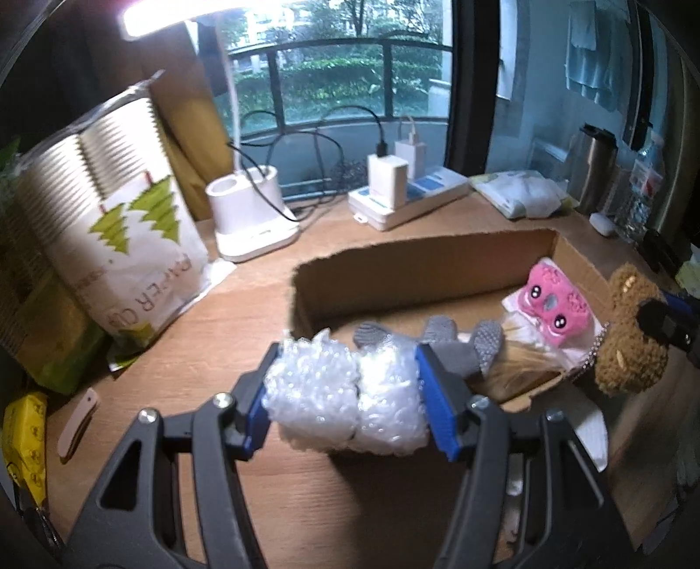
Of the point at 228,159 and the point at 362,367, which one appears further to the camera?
the point at 228,159

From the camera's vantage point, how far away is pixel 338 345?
0.105 metres

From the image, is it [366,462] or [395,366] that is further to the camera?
[366,462]

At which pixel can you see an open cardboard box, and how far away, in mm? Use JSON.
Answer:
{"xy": [416, 267], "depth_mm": 209}

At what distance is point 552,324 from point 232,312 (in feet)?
0.968

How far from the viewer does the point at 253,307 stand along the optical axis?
0.812 ft

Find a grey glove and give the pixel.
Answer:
(464, 346)

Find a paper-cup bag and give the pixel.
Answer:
[110, 228]

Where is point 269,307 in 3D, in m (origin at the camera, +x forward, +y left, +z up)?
(0.247, 0.074, -0.024)

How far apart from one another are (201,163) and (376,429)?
0.354m

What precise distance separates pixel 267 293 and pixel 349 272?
0.334 feet

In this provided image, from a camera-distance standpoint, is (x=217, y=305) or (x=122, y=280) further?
(x=217, y=305)

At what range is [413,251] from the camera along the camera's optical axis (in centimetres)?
20.0

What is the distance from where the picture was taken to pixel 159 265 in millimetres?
194

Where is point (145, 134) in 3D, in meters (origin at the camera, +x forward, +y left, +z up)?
(0.147, 0.165, 0.121)

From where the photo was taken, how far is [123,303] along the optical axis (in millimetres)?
172

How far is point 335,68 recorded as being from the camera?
385 millimetres

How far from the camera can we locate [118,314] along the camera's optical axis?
172 mm

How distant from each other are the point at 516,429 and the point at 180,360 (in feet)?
0.823

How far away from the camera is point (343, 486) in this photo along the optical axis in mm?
138
